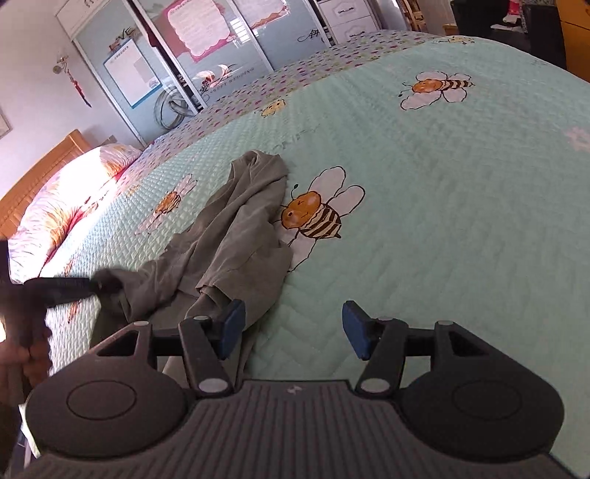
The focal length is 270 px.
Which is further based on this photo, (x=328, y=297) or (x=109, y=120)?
(x=109, y=120)

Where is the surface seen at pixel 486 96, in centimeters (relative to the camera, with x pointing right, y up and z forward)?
(27.7, 21.0, 28.7)

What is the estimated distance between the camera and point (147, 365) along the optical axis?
0.189 feet

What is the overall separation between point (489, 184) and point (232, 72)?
2410 millimetres

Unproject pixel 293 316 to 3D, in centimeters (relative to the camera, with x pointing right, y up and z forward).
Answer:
(-0.2, -5.6, 19.8)

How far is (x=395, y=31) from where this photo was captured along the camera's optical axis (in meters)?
0.941

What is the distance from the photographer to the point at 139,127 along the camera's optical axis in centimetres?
227.2

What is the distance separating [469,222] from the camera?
18.6 centimetres

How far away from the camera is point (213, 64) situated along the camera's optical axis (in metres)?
1.943

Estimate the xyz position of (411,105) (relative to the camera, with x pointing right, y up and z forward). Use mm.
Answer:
(176, 208, 359)

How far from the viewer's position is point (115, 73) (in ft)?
6.007

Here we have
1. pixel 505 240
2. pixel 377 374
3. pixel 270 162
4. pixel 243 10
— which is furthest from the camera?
pixel 243 10

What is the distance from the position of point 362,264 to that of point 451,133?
0.205 metres

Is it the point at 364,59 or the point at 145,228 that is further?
the point at 364,59

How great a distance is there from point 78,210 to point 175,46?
167.6 cm

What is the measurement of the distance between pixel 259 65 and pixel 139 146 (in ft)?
4.700

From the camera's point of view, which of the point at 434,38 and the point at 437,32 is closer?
the point at 434,38

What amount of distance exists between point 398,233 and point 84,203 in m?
1.549

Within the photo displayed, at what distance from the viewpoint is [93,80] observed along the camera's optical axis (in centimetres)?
176.7

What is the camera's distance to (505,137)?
22.3 cm

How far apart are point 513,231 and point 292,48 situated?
7.800ft

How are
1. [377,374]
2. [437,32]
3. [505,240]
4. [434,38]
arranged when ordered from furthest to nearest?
[437,32] → [434,38] → [505,240] → [377,374]

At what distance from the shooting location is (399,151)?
28.8cm
